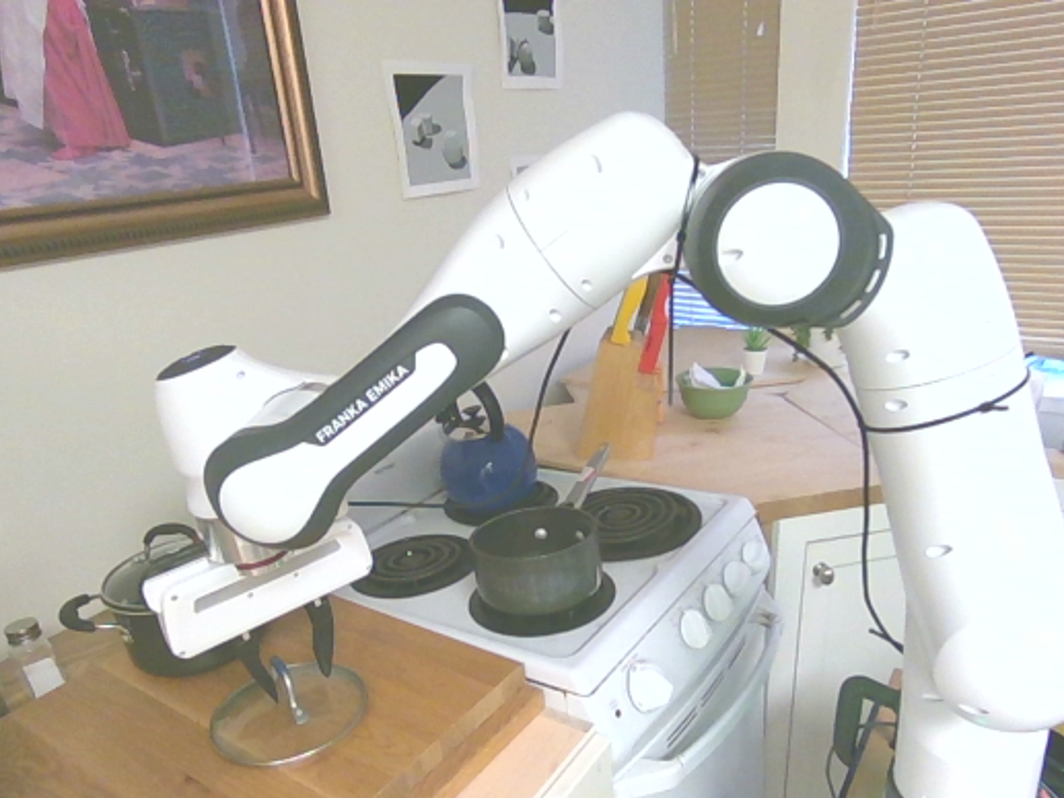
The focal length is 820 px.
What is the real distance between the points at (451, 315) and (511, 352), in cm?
5.3
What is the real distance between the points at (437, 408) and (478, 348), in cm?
5.1
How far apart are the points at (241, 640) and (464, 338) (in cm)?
39.7
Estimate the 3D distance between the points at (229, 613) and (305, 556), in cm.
8.4
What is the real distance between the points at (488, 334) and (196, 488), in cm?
30.7
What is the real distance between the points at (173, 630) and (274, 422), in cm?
24.3
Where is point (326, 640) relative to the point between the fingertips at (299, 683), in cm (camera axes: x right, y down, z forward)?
3.0, -4.6, -1.0
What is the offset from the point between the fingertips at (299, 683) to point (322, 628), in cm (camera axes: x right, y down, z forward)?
2.7, -5.9, -1.7
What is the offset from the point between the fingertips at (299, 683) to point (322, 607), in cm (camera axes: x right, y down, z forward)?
2.9, -8.1, -2.5
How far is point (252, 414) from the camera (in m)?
0.679
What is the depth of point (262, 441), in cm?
58.1
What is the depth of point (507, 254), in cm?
56.0
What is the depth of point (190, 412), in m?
0.658
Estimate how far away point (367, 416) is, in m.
0.570
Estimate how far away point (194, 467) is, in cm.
67.9
